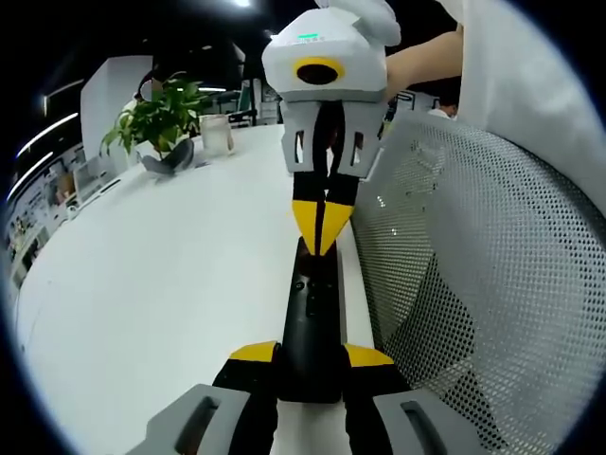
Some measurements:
[request] Using depth, how far is the surface at (448, 391) from the surface at (399, 186)?
[reply] 8.6 inches
[request] Compare the depth of the surface at (301, 244) and the surface at (448, 391); which is closer to the camera?
[reply] the surface at (448, 391)
[request] What is the distance between the camera and the surface at (194, 257)?
[reply] 7.6 inches
[request] Depth check: which is nearer the camera, the surface at (383, 333) or the surface at (399, 186)?
[reply] the surface at (383, 333)
[request] From the camera, how far is the surface at (439, 183)?
[reply] 6.5 inches
[request] Compute the depth of the surface at (442, 385) in camera coordinates.
[reply] 4.0 inches
